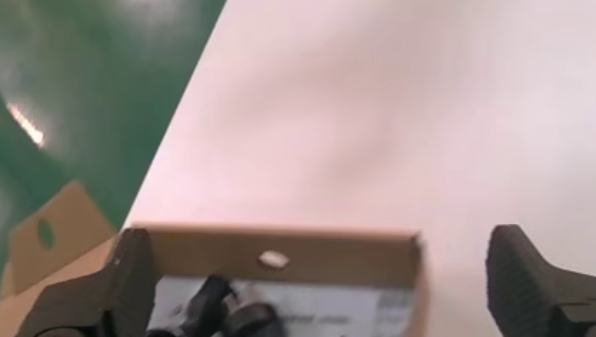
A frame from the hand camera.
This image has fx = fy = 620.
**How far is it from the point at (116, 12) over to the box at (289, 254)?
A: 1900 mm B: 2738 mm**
A

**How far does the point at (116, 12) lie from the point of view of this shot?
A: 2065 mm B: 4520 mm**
A

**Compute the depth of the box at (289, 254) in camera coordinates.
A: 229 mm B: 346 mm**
B

